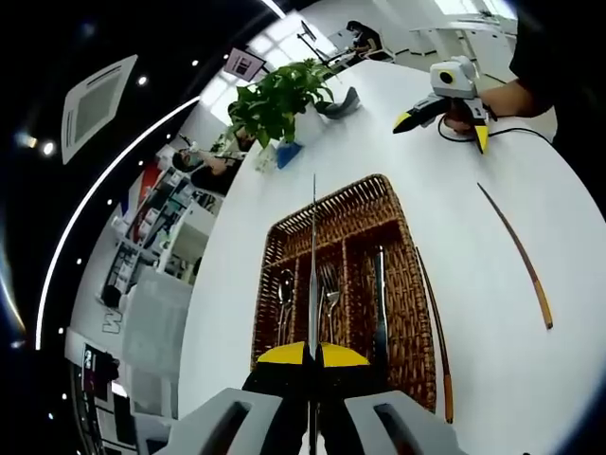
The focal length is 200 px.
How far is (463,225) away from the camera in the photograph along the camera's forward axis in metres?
0.212

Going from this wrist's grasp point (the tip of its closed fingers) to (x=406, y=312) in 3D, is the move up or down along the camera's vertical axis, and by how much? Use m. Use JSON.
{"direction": "down", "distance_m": 0.029}

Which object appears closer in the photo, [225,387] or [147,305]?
[225,387]

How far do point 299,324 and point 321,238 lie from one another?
0.510 feet

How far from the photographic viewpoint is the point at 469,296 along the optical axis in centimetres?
17.3

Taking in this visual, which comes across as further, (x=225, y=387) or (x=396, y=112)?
(x=396, y=112)

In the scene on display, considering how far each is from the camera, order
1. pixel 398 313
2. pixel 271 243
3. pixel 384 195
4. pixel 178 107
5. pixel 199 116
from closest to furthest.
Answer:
pixel 398 313 → pixel 384 195 → pixel 271 243 → pixel 178 107 → pixel 199 116

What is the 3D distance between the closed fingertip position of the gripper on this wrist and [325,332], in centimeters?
15.6

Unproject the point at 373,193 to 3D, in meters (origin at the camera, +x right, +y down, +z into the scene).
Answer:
(0.100, -0.085, 0.313)

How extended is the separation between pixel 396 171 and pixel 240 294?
1.483ft

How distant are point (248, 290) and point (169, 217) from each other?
370.6 cm

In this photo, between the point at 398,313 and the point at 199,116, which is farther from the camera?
the point at 199,116

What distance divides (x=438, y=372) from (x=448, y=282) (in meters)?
0.106

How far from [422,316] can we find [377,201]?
211 mm

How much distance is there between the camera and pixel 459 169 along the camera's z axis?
0.806 ft

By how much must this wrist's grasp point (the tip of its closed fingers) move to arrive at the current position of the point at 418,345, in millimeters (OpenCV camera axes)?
(121, 62, 57)

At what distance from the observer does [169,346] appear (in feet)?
1.995

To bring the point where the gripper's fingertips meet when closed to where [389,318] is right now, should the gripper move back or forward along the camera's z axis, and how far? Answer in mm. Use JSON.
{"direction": "forward", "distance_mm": 96}

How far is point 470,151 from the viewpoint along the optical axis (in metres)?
0.241

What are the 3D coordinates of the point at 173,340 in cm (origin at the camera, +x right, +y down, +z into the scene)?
(-60.3, 41.1, 63.5)

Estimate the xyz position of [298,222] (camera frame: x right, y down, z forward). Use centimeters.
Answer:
(-2.8, -4.4, 38.2)

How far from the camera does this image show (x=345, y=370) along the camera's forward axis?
0.241 feet

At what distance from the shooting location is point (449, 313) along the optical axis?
0.181 meters

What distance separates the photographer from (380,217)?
299 mm

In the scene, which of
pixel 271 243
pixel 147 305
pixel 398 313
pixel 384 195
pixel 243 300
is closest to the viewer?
pixel 398 313

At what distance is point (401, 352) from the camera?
190mm

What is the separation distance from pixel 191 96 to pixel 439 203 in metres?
5.274
